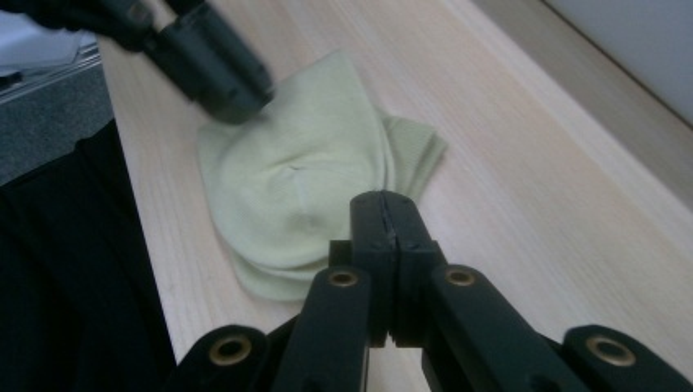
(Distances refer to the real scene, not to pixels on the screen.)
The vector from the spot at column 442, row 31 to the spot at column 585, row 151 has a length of 3.8 in.
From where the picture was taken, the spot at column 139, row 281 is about 9.6 in away.
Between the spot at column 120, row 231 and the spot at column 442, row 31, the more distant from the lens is the spot at column 120, row 231.
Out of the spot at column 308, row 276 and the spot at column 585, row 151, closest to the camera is the spot at column 308, row 276.
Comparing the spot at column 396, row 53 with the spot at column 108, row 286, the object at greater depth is the spot at column 108, row 286.
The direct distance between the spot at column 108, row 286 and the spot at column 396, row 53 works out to 9.4 in.
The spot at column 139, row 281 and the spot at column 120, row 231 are 1.8 in apart.
